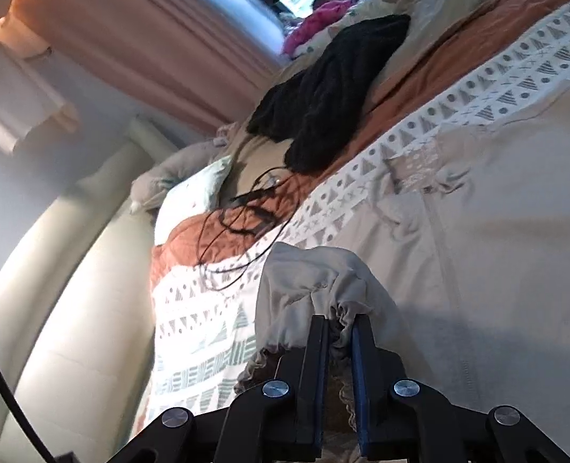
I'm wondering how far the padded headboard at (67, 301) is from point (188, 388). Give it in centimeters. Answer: 62.0 cm
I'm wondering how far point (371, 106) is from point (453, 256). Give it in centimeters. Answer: 48.8 cm
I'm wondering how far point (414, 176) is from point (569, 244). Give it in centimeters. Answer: 27.1 cm
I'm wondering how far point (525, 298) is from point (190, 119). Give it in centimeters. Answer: 160.8 cm
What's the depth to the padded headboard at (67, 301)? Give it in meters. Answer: 0.937 m
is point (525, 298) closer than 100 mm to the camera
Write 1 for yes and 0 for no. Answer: 0
